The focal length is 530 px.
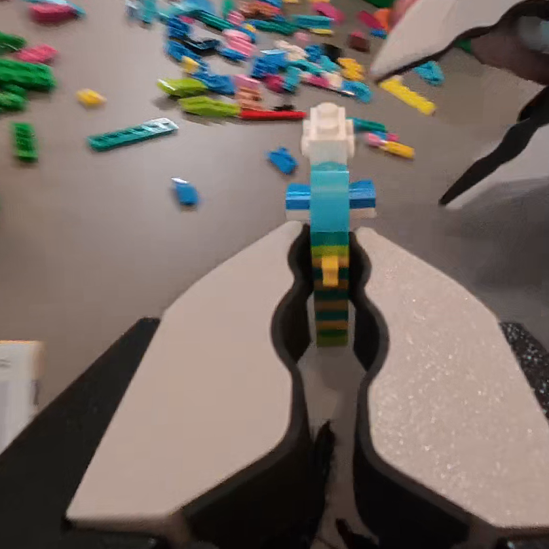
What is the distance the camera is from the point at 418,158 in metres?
0.355

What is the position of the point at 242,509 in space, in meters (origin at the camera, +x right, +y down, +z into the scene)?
(-0.004, 0.030, 0.068)

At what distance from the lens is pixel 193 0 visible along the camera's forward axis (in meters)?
0.392

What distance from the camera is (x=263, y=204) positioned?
0.275 metres

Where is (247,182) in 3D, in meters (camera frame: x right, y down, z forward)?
(-0.013, -0.050, 0.284)

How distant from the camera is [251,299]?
0.101 m

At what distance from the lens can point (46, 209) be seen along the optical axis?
23.4 cm

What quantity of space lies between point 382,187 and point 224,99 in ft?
0.368

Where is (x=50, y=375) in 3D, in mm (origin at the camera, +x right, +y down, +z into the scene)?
(-74, 34, 188)

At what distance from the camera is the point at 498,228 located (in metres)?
0.327

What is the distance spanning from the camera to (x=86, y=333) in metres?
0.201

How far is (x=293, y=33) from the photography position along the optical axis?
42.5 centimetres

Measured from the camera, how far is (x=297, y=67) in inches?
14.68
